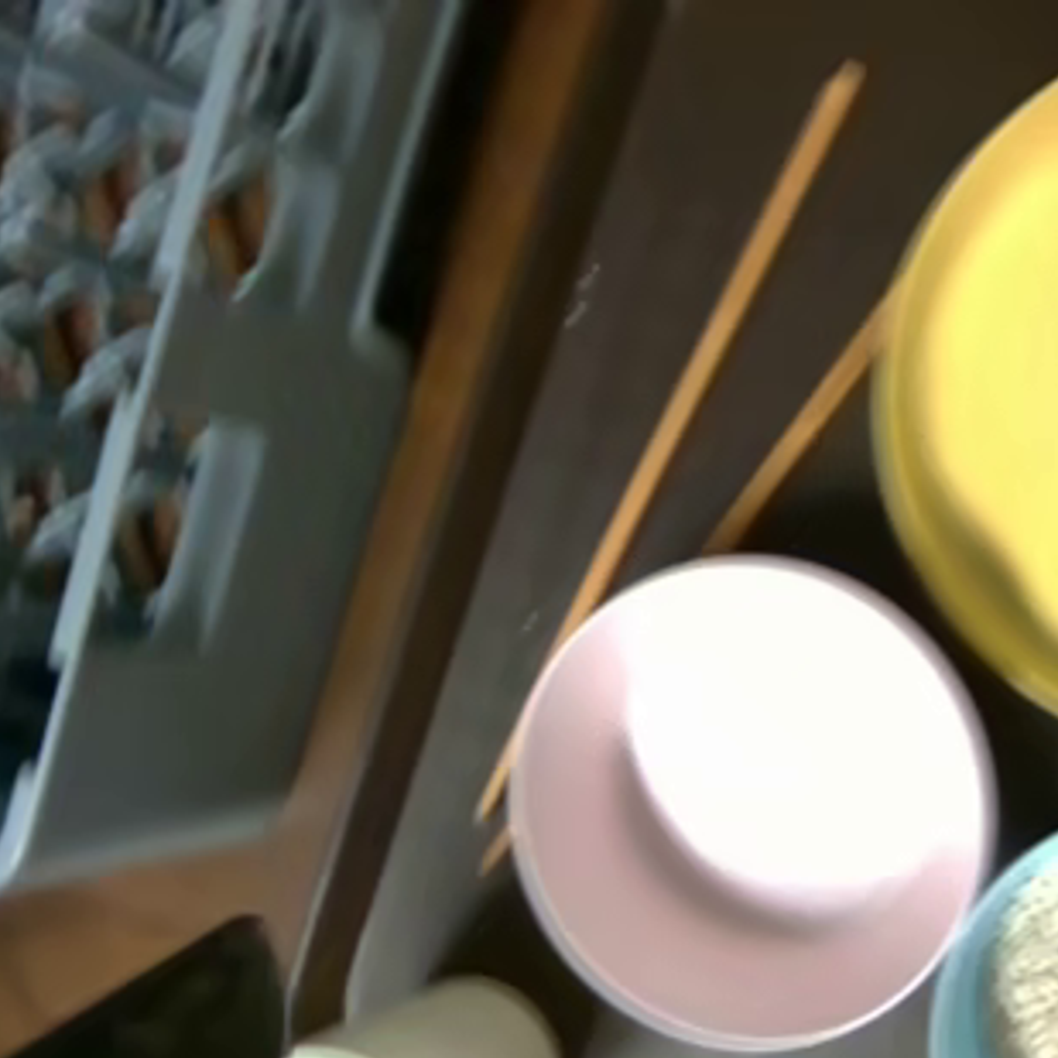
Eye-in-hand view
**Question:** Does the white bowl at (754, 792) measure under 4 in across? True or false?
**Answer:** false

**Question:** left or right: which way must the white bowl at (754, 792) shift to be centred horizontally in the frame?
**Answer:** left

